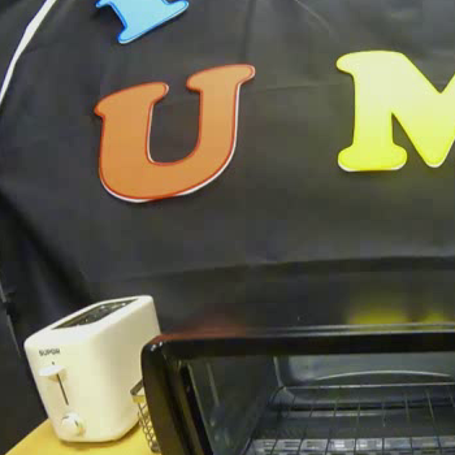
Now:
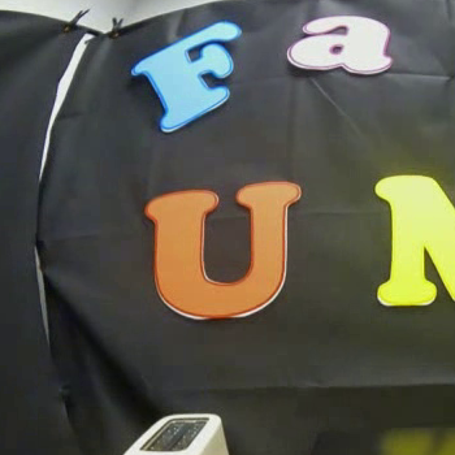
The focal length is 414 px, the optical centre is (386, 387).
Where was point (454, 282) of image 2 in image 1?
[427, 147]
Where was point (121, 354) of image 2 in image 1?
[64, 253]
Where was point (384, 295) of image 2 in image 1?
[345, 160]
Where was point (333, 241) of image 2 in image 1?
[289, 112]
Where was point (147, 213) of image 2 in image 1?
[96, 111]
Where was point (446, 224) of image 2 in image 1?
[417, 92]
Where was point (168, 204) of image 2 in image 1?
[117, 100]
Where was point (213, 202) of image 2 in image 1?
[163, 91]
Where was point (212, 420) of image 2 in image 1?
[141, 300]
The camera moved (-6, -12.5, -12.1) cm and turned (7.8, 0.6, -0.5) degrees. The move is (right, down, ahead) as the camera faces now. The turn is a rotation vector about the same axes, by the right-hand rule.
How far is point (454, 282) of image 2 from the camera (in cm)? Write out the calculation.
Same point in image 1: (427, 147)
Lens distortion: too large to triangulate
Depth by eye ≈ 70.3 cm
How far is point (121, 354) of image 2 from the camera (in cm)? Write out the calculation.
Same point in image 1: (64, 253)
Lens distortion: too large to triangulate
Depth by eye ≈ 66.1 cm
